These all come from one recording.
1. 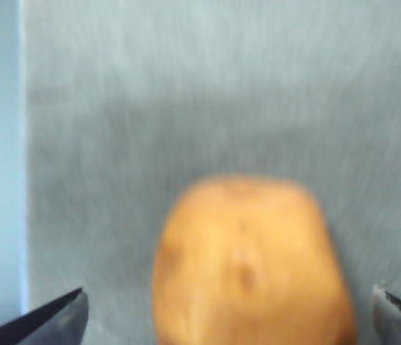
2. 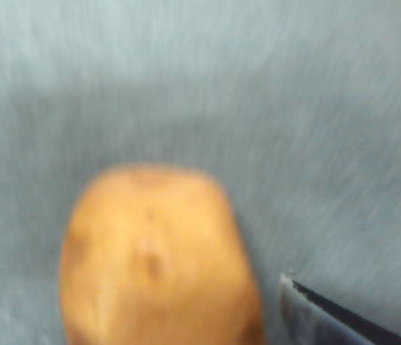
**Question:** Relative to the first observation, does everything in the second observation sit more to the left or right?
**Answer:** left

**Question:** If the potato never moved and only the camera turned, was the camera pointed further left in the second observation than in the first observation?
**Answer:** no

